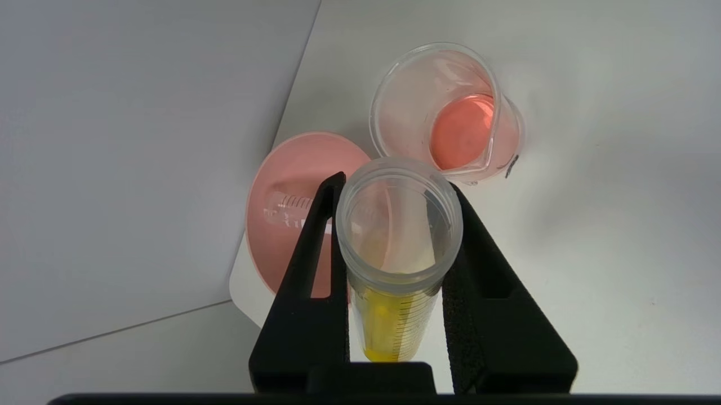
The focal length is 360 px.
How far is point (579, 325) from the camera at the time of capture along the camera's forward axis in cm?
26.8

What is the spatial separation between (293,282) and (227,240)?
37.5 centimetres

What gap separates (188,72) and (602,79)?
326 mm

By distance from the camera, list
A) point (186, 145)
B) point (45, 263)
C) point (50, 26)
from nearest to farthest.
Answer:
point (50, 26), point (45, 263), point (186, 145)

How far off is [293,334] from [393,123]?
0.205 metres

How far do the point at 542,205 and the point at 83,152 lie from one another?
0.351 metres

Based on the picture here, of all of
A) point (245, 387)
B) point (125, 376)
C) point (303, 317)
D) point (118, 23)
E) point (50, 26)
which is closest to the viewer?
point (303, 317)

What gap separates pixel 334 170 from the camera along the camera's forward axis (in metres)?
0.349

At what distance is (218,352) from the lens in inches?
19.73

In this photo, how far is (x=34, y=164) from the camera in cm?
24.9

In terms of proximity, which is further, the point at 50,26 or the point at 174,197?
the point at 174,197

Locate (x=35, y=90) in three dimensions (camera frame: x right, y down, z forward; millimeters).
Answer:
(-208, -71, 233)

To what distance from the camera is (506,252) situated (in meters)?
0.295

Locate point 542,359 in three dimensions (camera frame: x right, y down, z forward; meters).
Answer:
(0.033, 0.028, 0.064)

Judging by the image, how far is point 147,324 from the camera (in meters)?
0.384

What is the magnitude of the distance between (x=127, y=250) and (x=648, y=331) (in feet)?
1.382

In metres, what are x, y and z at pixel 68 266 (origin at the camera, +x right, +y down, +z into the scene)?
(-0.236, 0.054, 0.294)

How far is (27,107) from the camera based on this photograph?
0.766 feet

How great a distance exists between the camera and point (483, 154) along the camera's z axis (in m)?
0.210

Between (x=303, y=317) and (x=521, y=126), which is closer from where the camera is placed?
(x=303, y=317)

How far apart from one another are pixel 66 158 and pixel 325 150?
0.193 metres

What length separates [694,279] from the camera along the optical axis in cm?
23.4

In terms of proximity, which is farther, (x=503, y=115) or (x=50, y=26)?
(x=503, y=115)
